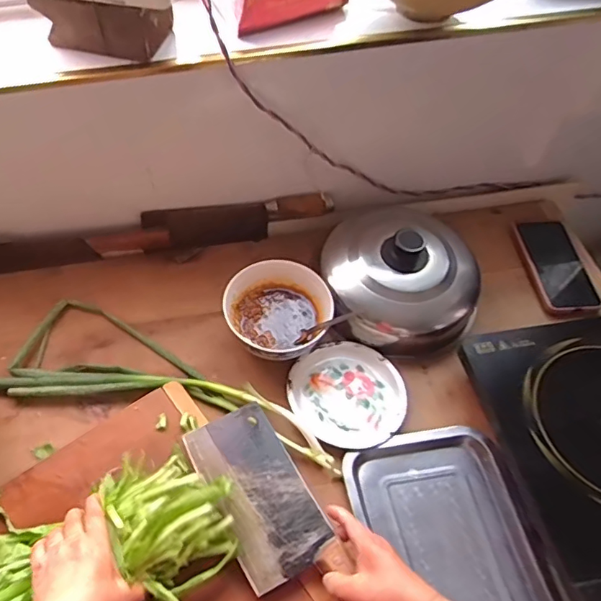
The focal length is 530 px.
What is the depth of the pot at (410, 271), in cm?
72.0
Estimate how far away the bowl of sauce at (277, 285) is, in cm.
69.9
